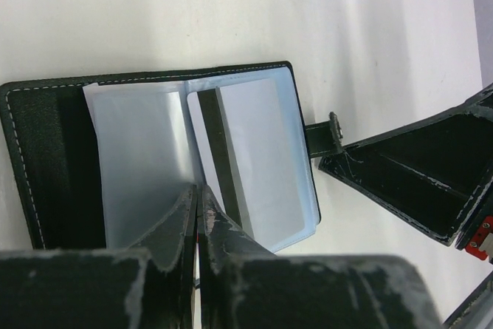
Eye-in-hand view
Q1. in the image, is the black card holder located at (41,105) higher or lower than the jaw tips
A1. Higher

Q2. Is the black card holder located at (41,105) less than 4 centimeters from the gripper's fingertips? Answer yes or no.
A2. No

